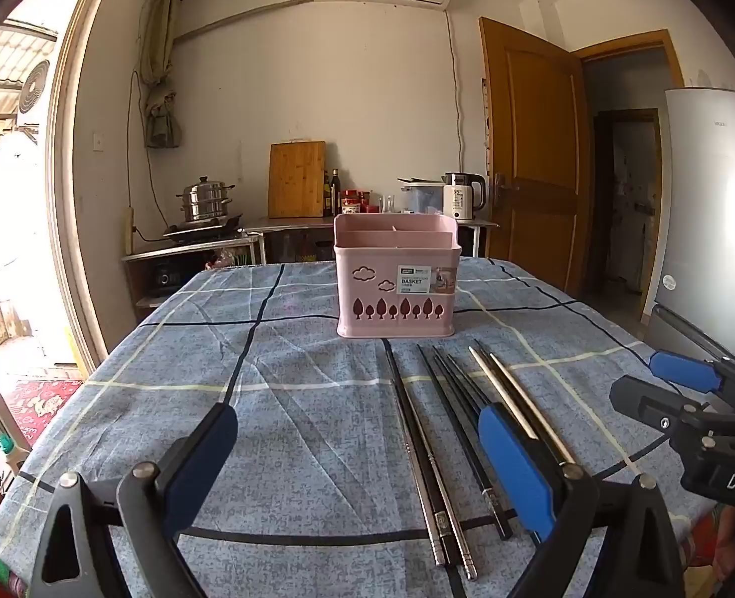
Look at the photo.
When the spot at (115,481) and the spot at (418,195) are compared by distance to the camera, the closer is the spot at (115,481).
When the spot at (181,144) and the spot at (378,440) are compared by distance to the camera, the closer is the spot at (378,440).
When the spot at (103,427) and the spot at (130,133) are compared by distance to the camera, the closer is the spot at (103,427).
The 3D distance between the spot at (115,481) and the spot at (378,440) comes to 21 cm.
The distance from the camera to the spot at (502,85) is 123 cm.
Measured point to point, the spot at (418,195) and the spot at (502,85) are 82 cm apart.
